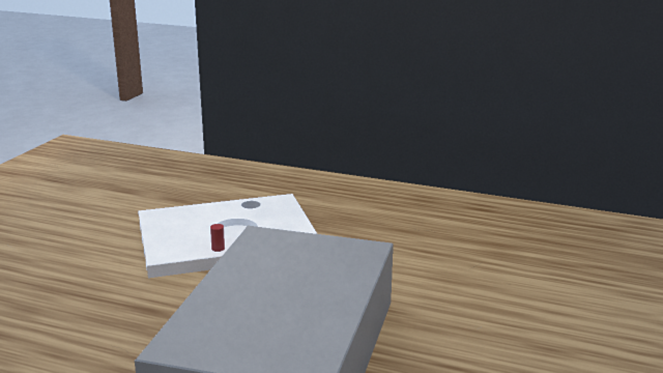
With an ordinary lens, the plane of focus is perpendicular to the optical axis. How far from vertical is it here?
23 deg
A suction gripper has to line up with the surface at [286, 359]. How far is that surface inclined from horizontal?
0 deg
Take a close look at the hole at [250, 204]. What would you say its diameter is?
0.017 m
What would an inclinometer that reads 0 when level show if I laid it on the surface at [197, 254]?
2 deg
